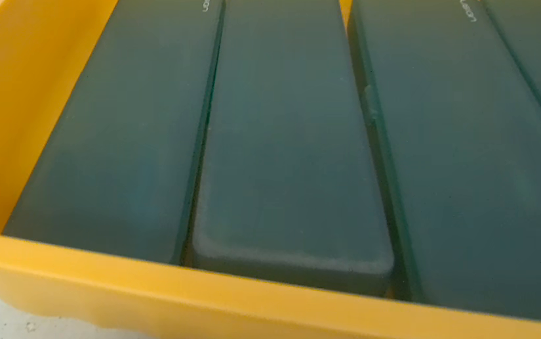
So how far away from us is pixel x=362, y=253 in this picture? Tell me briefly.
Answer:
The camera is separated from pixel x=362, y=253 by 0.161 m.
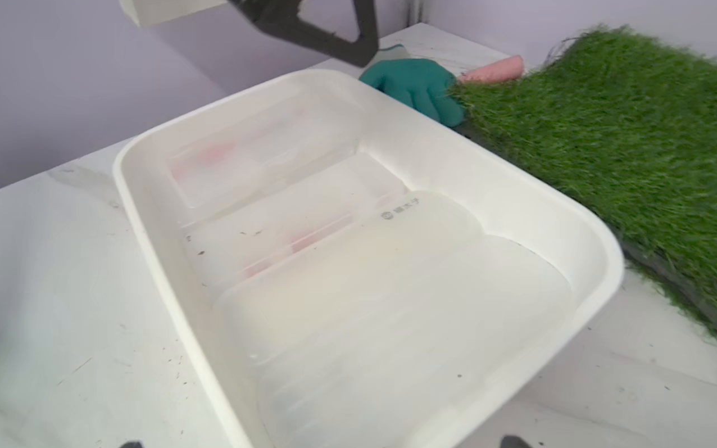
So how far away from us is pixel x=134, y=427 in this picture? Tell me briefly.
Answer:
The camera is separated from pixel x=134, y=427 by 0.231 m.
